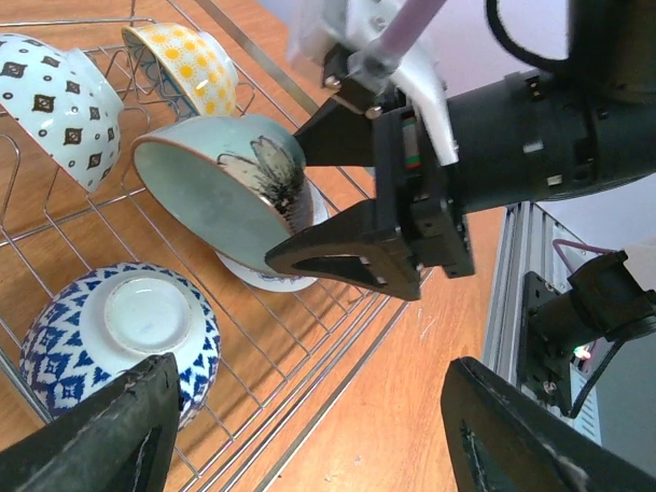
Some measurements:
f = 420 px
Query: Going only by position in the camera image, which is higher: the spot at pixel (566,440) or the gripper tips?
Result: the gripper tips
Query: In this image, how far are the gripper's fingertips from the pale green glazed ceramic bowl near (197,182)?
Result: 8.1in
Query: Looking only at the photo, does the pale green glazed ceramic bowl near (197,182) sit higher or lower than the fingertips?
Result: higher
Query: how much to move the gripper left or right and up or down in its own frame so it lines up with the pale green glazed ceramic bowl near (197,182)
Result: left 3.0in, down 0.8in
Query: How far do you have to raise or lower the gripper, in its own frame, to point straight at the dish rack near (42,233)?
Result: down 2.6in
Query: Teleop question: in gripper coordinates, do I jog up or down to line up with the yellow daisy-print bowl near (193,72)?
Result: up
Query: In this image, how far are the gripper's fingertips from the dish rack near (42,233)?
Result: 11.7in
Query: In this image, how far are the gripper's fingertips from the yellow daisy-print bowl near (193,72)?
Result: 11.4in
